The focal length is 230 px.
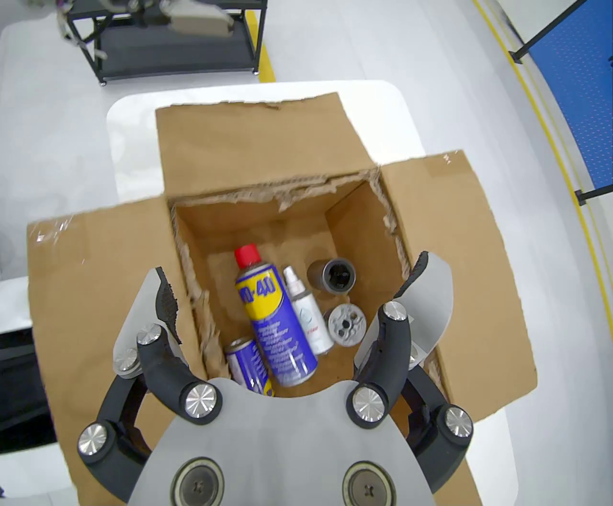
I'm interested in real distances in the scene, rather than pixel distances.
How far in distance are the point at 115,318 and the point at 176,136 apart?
0.183 metres

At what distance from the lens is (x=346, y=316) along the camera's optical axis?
1.083 feet

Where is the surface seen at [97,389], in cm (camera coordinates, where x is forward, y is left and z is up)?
(17.1, 14.5, -10.7)

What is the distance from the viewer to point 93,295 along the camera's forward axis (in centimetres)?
18.0

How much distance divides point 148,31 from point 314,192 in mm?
1435

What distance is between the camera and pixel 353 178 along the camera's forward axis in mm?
258

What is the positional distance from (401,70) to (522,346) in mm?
1845

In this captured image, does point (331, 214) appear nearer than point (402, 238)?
No

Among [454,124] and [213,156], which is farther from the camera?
[454,124]

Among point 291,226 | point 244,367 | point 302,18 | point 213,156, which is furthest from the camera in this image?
point 302,18

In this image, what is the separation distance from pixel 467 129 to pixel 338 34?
1.064 metres

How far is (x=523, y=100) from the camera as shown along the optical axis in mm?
1666

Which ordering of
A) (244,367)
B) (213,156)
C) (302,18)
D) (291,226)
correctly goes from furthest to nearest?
(302,18)
(291,226)
(244,367)
(213,156)

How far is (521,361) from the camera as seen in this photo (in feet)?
0.790

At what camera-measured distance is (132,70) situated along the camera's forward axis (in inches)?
40.17

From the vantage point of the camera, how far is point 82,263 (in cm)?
18.3

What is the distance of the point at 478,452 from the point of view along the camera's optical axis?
39.8 cm

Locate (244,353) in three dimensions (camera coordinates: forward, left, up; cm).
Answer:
(30.4, 5.9, -13.9)

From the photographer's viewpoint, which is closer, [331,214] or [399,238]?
[399,238]

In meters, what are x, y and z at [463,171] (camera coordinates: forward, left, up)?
(0.275, -0.218, 0.096)

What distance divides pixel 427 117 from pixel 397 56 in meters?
0.476

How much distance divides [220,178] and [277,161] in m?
0.061

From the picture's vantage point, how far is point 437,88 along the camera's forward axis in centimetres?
148.7
